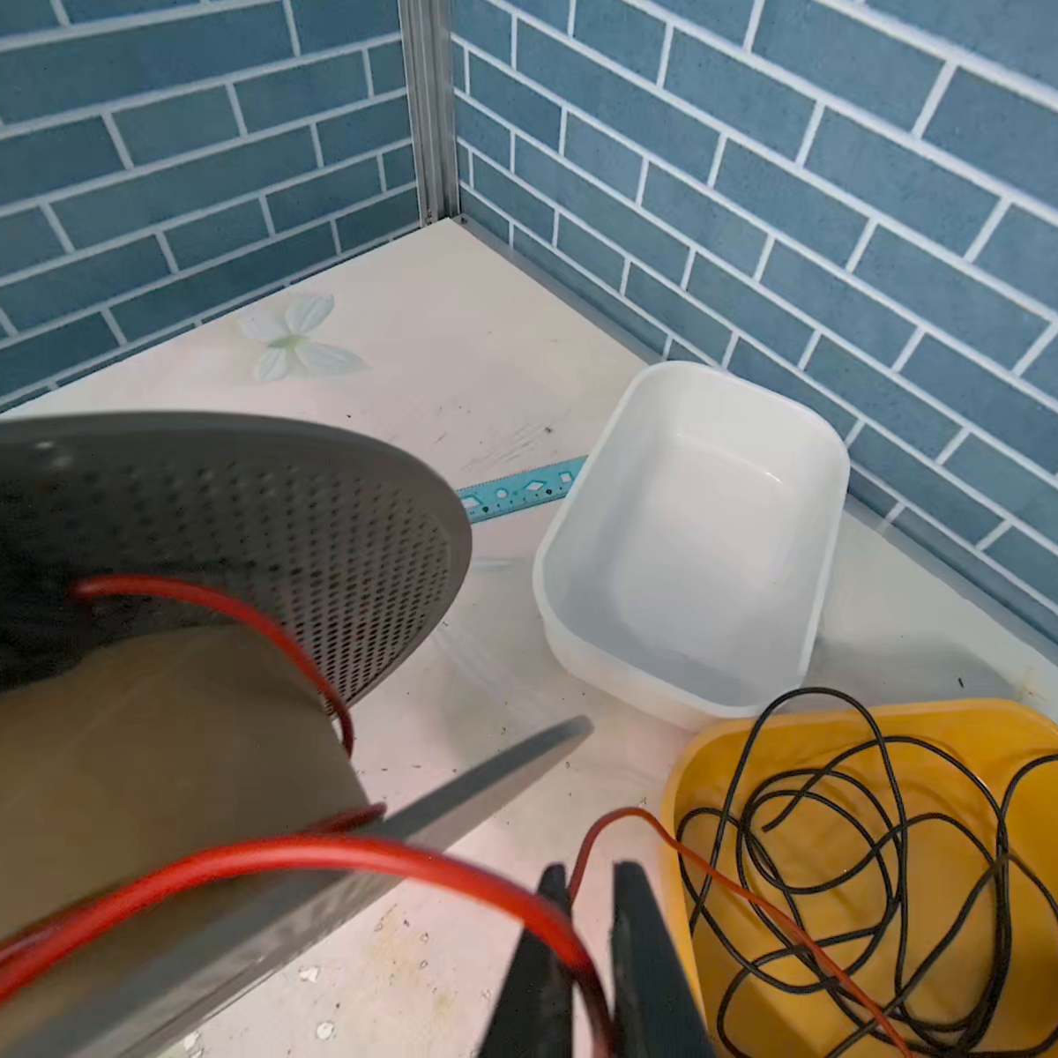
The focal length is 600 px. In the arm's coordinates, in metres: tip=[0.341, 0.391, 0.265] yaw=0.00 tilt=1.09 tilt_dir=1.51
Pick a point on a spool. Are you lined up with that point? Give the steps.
Spool: pixel (237, 540)
Spot straight below the gripper: (522, 972)
Gap right in the image ≈ -0.065 m
Gap up in the image ≈ 0.053 m
Image right, in the arm's axes = (cos(yaw), sin(yaw)) = (cos(0.00), sin(0.00)) = (1.000, 0.000)
Image up, in the arm's axes = (-sin(yaw), cos(yaw)) = (0.000, 1.000)
Move = gap right · image right + gap up · image up = -0.065 · (1.000, 0.000) + 0.053 · (0.000, 1.000) = (-0.065, 0.053) m
New position = tip + move = (0.341, 0.391) + (-0.065, 0.053) = (0.276, 0.444) m
Length of the move = √((-0.065)² + 0.053²) = 0.084 m
Lined up (within 0.02 m)? 0.084 ≥ 0.02, so no
